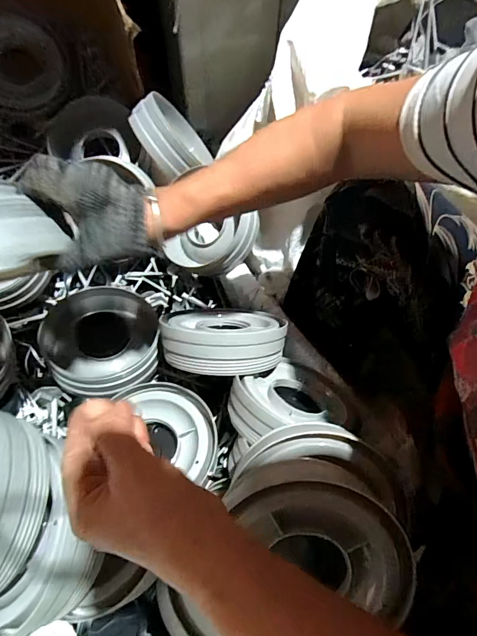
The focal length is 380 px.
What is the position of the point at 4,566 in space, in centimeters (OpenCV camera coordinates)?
(-17.0, 18.3, 26.1)

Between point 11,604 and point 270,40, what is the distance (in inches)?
45.42

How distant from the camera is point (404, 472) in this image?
432mm

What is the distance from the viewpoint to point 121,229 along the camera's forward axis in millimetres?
347

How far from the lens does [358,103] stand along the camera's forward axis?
330mm

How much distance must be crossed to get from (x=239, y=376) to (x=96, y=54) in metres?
0.658

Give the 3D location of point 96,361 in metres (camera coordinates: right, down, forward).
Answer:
(-0.194, 0.063, 0.517)

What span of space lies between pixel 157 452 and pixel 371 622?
0.296 metres

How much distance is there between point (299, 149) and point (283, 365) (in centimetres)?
26.4

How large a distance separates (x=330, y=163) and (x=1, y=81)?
0.633 meters

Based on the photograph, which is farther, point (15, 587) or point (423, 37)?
point (423, 37)

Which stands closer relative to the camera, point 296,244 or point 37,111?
point 296,244

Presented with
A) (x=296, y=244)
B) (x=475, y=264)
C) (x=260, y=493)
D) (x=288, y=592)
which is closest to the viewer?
(x=288, y=592)

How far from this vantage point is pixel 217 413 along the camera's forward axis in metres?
0.539

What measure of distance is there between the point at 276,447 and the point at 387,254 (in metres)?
0.238

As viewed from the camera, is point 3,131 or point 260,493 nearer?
point 260,493

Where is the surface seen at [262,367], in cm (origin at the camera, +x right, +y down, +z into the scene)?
(2.9, 6.1, 43.8)

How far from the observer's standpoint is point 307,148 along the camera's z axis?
0.346 metres

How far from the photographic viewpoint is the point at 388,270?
41.8 cm

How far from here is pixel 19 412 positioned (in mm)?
494

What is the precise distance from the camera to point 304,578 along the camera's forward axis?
0.686 ft

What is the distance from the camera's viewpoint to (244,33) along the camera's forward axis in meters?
0.927

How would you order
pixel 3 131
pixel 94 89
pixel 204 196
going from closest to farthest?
pixel 204 196, pixel 3 131, pixel 94 89
